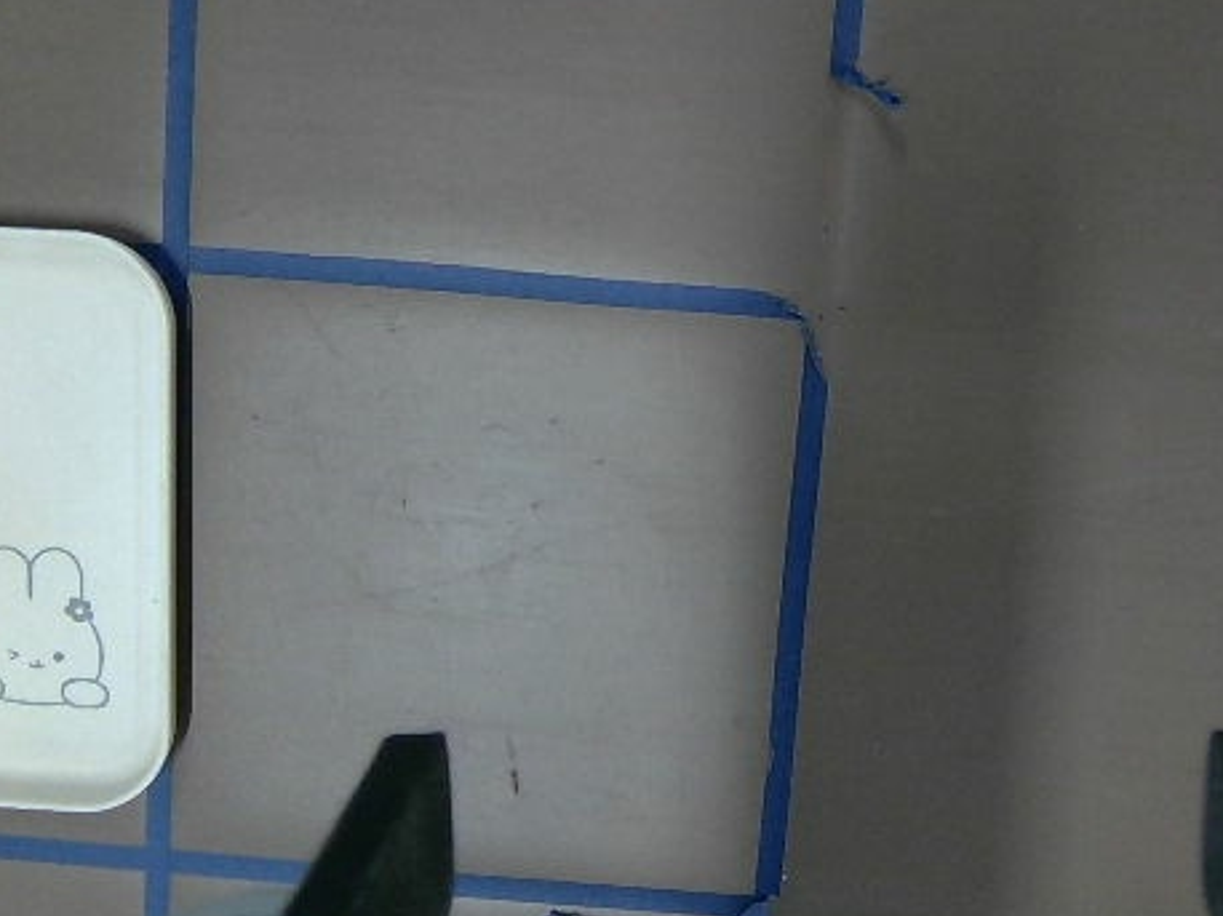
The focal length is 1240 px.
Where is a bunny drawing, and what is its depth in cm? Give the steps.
Pixel: (33, 647)
Edges: (32, 556), (32, 703)
Size in the image = 703 - 556 = 147 px
Actual size: about 5.9 cm
Distance = focal length * actual size / size in the image = 1240 * 5.9 / 147 = 49.8 cm
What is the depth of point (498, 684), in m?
0.478
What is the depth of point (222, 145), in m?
0.453
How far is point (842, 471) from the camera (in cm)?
46.7
